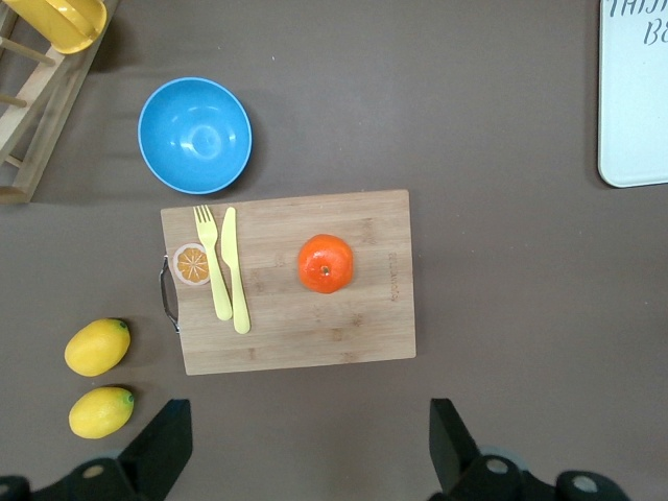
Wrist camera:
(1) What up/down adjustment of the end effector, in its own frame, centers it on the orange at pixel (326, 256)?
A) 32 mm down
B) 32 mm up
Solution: B)
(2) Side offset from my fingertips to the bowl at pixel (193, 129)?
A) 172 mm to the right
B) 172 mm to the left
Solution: B)
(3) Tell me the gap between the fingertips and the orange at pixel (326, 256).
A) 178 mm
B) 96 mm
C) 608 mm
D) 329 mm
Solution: D)
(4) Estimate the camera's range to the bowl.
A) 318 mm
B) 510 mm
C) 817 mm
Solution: B)
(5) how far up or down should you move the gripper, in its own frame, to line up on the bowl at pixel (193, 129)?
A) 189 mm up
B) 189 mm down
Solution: A)
